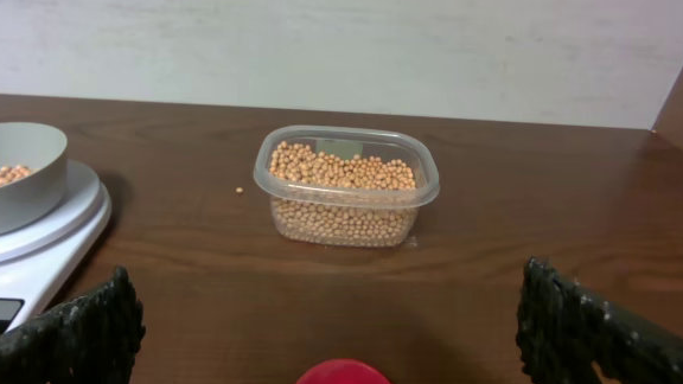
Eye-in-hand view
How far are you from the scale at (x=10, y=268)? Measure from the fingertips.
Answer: ~11.7 inches
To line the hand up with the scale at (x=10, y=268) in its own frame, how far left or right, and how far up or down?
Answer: left by 9.0 inches, down by 4.3 inches
